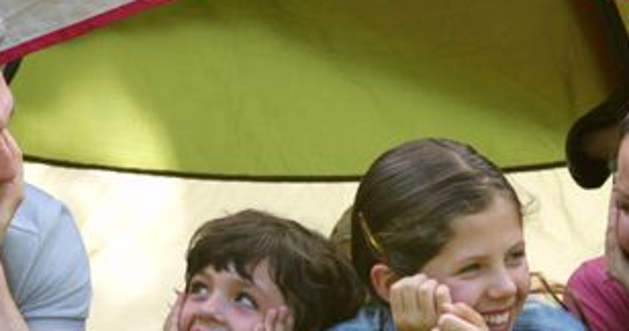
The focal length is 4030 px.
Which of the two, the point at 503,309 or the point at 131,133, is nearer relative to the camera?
the point at 503,309

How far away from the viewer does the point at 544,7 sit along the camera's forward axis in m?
8.64

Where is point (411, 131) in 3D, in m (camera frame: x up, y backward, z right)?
(0.07, -8.66, 0.21)

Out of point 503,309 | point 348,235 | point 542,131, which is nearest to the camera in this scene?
point 503,309

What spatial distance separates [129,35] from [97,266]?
738 mm

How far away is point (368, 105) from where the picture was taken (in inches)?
341

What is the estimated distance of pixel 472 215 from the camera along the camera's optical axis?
6362 mm

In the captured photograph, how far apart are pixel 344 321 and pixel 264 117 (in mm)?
1888

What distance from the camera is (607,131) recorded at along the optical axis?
7.94m

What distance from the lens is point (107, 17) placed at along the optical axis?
6648mm

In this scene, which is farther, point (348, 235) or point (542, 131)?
point (542, 131)

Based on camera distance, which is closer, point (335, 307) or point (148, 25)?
point (335, 307)

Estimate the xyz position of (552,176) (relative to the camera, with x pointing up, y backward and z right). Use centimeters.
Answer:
(-3, -900, 53)

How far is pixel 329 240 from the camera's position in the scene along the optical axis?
744 centimetres

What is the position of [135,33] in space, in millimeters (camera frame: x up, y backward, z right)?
(277, -8472, -375)

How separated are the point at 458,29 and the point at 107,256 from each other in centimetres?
102

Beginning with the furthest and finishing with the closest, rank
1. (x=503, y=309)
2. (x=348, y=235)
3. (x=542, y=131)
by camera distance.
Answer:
(x=542, y=131) → (x=348, y=235) → (x=503, y=309)

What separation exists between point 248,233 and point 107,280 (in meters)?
1.80

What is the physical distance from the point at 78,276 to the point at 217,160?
2.00 m

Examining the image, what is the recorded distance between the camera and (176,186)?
8938 millimetres

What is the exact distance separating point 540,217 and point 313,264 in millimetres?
2103

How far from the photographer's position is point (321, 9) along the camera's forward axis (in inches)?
332

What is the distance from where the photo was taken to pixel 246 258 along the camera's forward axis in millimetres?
7097
